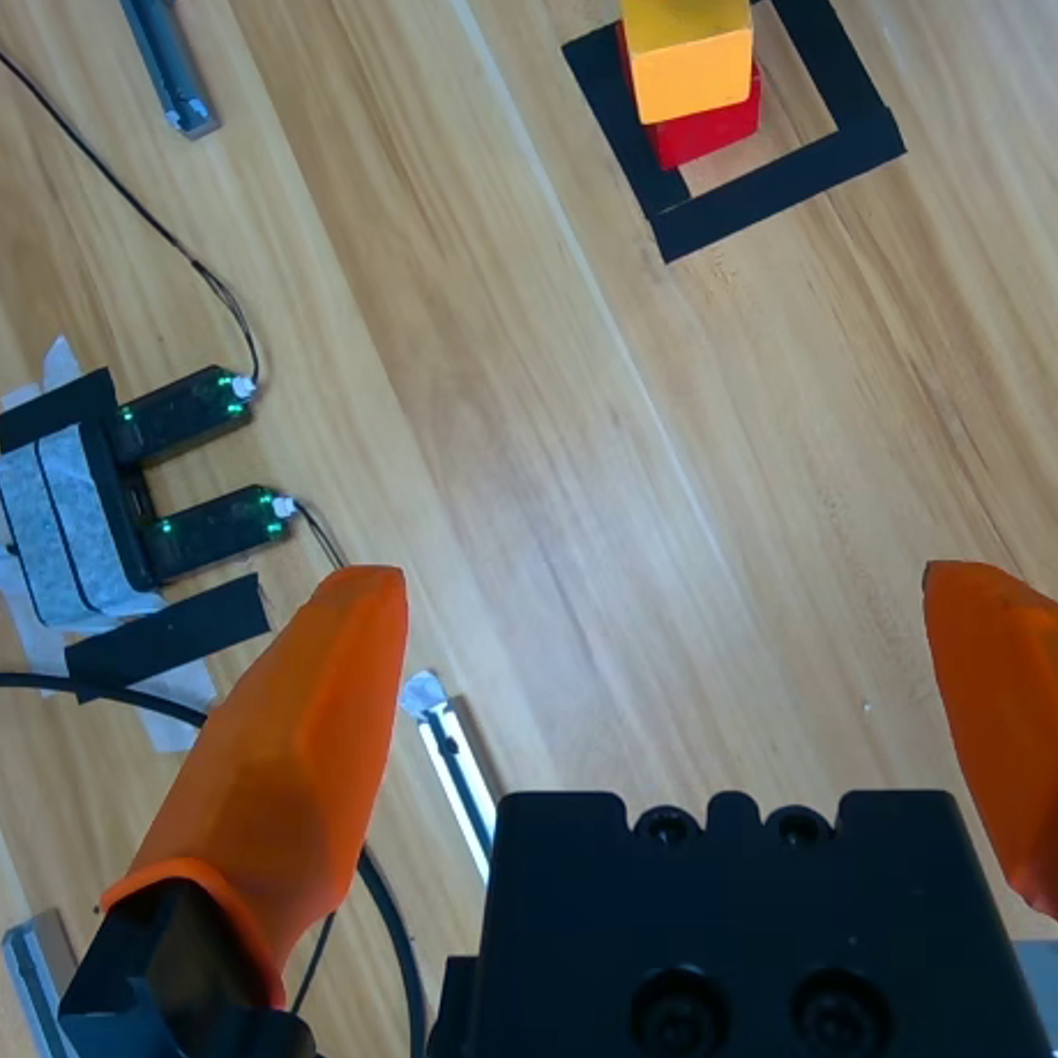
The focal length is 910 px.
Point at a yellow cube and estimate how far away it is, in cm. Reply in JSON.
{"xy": [690, 28], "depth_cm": 27.4}
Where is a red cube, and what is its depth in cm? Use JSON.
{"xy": [685, 139], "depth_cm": 33.7}
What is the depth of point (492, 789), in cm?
34.8
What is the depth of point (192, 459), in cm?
36.9
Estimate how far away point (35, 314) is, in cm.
38.0
